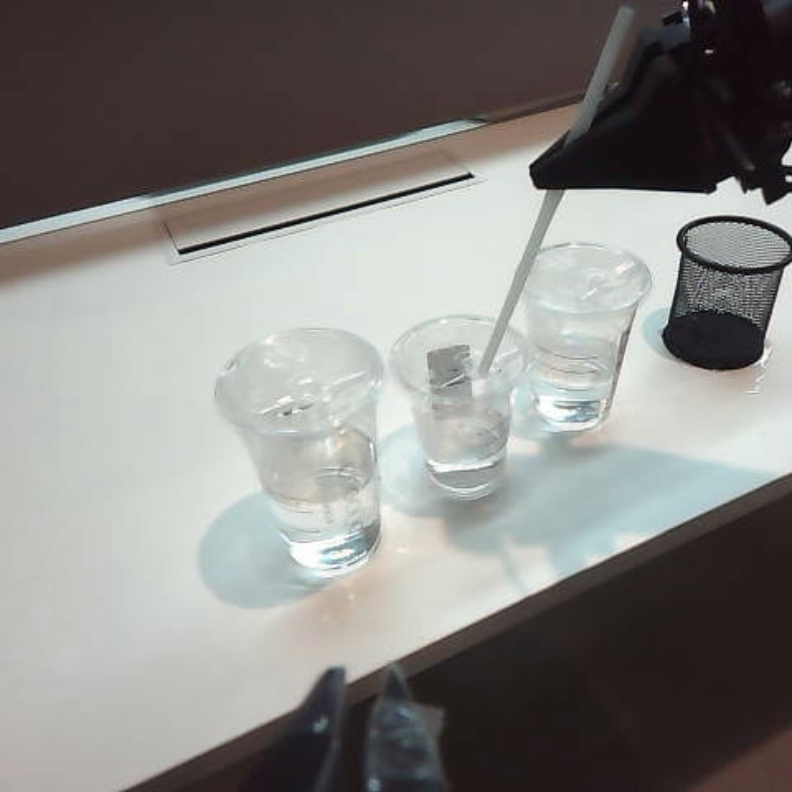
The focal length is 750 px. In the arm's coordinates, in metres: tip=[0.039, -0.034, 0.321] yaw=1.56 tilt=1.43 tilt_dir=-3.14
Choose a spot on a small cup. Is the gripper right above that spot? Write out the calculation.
Small cup: pixel (461, 408)
Going straight down, the gripper lands: below the image
Error right in the image ~ 0.004 m
Error up in the image ~ 0.317 m
Image right, in the arm's axes = (cos(yaw), sin(yaw)) = (cos(1.56), sin(1.56)) = (0.011, 1.000)
Image up, in the arm's axes = (-sin(yaw), cos(yaw)) = (-1.000, 0.011)
Move = error right * image right + error up * image up = 0.004 * (0.011, 1.000) + 0.317 * (-1.000, 0.011) = (-0.317, 0.007) m
Goal = tip + move = (0.039, -0.034) + (-0.317, 0.007) = (-0.278, -0.027) m
Distance to move = sqrt((-0.317)**2 + 0.007**2) = 0.317 m
Lined up (within 0.02 m)? 0.317 >= 0.02, so no
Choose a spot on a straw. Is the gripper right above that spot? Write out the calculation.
Straw: pixel (608, 70)
Going straight down, the gripper lands: below the image
Error right in the image ~ 0.083 m
Error up in the image ~ 0.315 m
Image right, in the arm's axes = (cos(yaw), sin(yaw)) = (cos(1.56), sin(1.56)) = (0.011, 1.000)
Image up, in the arm's axes = (-sin(yaw), cos(yaw)) = (-1.000, 0.011)
Move = error right * image right + error up * image up = 0.083 * (0.011, 1.000) + 0.315 * (-1.000, 0.011) = (-0.314, 0.086) m
Goal = tip + move = (0.039, -0.034) + (-0.314, 0.086) = (-0.275, 0.052) m
Distance to move = sqrt((-0.314)**2 + 0.086**2) = 0.326 m
Lined up (within 0.02 m)? 0.326 >= 0.02, so no
